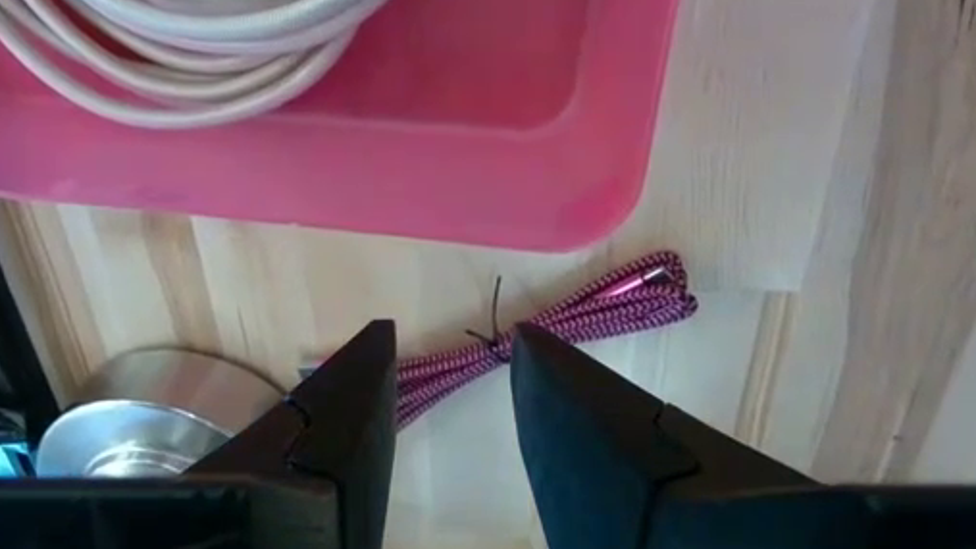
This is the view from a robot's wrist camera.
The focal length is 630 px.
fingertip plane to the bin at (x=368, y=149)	10.8 centimetres.
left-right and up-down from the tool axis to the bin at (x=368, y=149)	Left by 2.4 centimetres; up by 1.6 centimetres.
